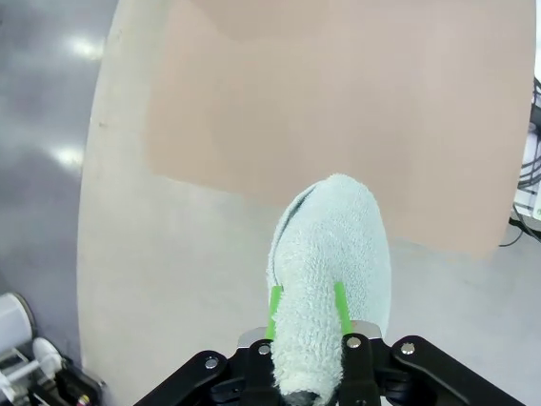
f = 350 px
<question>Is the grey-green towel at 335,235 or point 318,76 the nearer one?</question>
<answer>It's the grey-green towel at 335,235.</answer>
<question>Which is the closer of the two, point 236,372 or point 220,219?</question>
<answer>Point 236,372 is the nearer one.</answer>
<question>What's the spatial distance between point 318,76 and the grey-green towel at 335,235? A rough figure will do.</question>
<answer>About 0.37 m.</answer>
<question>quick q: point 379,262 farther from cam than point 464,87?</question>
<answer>no</answer>
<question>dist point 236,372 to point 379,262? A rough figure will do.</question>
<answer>About 0.11 m.</answer>
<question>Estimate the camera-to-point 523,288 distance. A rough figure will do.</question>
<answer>That's 1.06 m.</answer>
